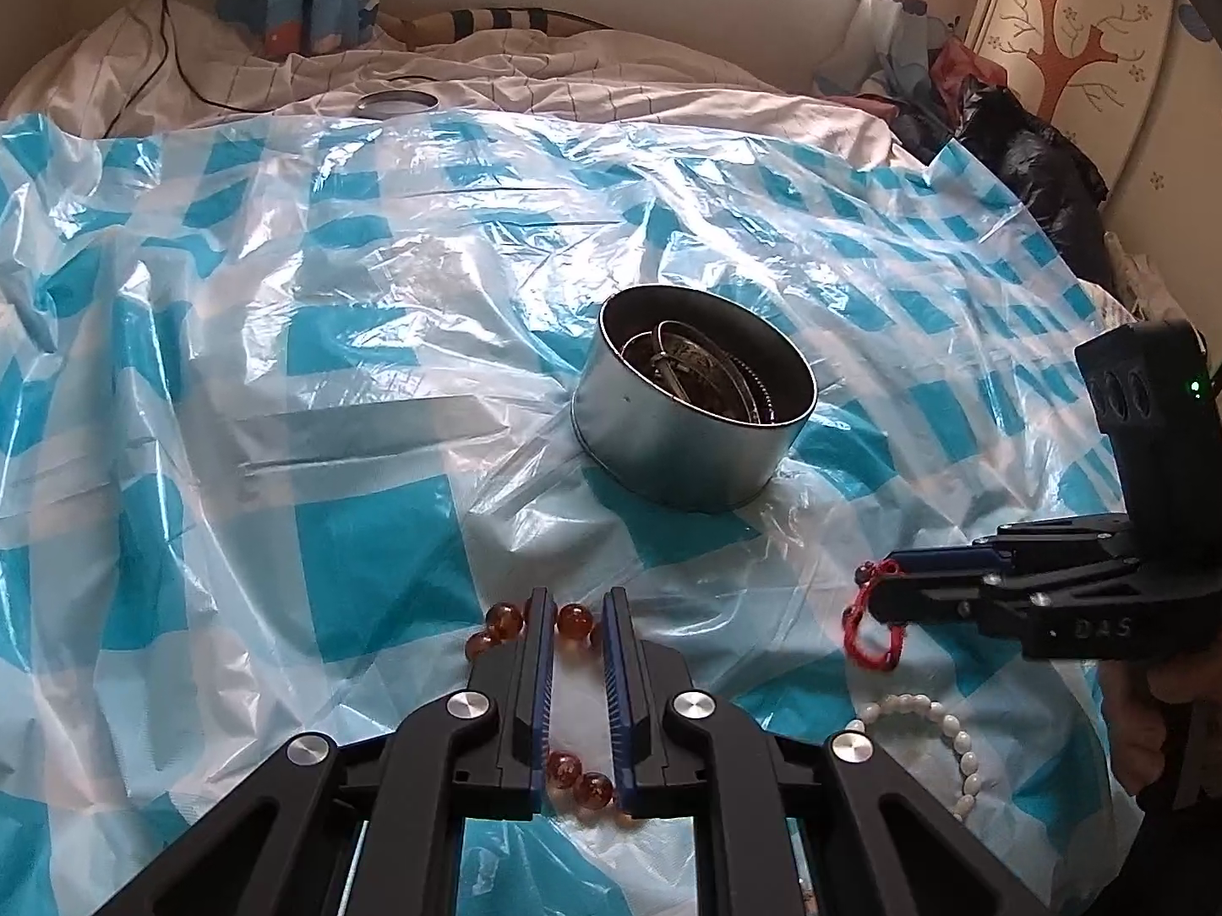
**Question:** How wide must the gripper open to fit around the round metal tin at <659, 464>? A rough figure will do.
**Answer:** 9 cm

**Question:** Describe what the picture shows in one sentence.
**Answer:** A black gripper reaches over an amber-coloured beaded bracelet on a blue-and-white checked plastic sheet, with a round metal tin of bracelets behind it and a second gripper holding a red bracelet on the right.

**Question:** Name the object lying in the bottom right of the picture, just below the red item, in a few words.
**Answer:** a white beaded bracelet

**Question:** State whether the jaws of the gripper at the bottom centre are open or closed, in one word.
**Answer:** Open

